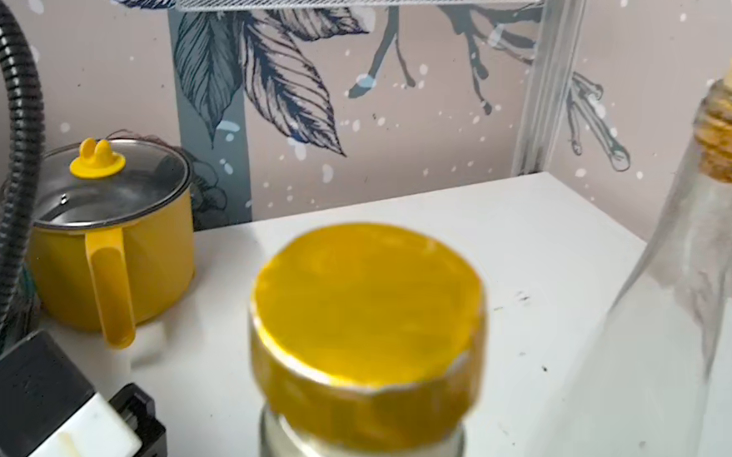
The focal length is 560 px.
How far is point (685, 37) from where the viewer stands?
0.68 meters

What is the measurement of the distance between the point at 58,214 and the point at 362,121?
426 millimetres

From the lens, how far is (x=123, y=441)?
16.5 cm

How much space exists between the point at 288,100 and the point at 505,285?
13.69 inches

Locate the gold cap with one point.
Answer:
(366,328)

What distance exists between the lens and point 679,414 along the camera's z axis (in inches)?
9.36

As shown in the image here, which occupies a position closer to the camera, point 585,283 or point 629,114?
point 585,283

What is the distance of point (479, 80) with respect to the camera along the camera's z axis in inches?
32.76

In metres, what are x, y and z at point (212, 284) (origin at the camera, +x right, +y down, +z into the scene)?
(-0.168, 0.056, 0.606)

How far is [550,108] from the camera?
0.88 m

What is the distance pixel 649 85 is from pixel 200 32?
0.56m

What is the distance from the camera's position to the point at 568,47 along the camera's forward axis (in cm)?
82.8

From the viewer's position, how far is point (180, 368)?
0.51 meters

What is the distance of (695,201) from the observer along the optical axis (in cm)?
20.8

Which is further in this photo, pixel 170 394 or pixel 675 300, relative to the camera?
pixel 170 394

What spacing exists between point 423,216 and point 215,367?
1.136 feet

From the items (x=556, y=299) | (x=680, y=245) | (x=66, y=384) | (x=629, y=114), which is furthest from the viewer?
(x=629, y=114)

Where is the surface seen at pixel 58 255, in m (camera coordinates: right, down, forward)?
(-0.270, 0.022, 0.480)
